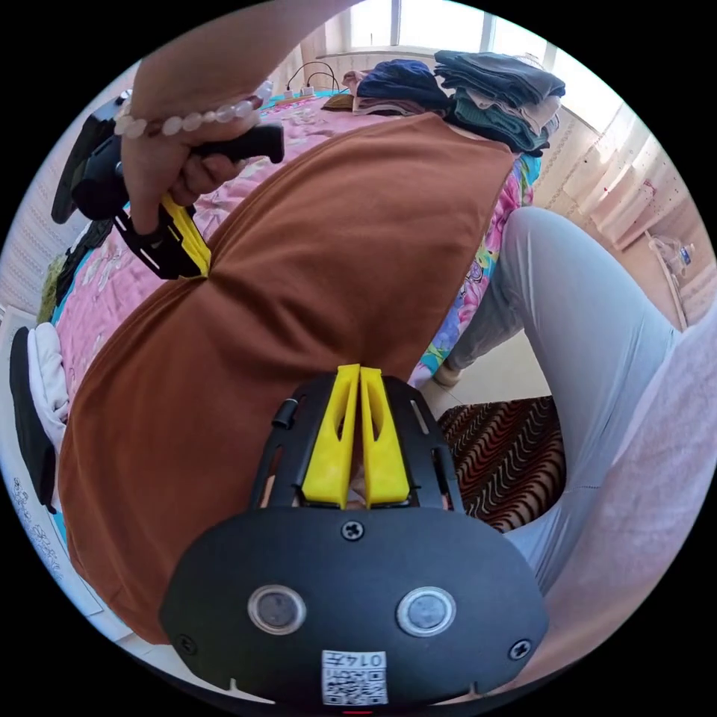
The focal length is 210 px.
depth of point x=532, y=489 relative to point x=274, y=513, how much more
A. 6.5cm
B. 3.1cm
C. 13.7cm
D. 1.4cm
C
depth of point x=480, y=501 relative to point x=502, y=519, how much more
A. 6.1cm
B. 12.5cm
A
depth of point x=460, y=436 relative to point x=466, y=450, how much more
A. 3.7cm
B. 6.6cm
B
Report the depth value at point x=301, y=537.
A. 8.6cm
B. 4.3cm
B
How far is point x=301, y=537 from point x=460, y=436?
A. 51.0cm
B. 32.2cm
A
